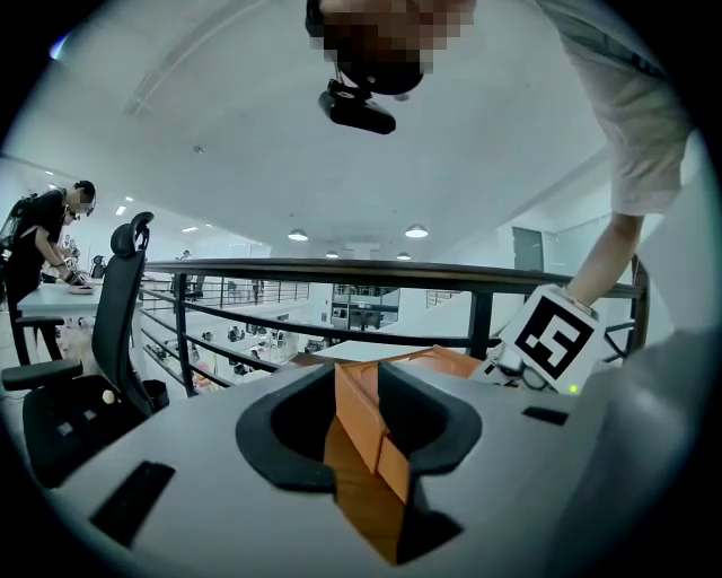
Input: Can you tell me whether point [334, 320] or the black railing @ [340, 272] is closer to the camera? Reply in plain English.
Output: The black railing @ [340, 272], by the look of it.
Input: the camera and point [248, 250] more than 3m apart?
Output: Yes.
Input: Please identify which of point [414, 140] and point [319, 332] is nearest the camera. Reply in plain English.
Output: That's point [319, 332].
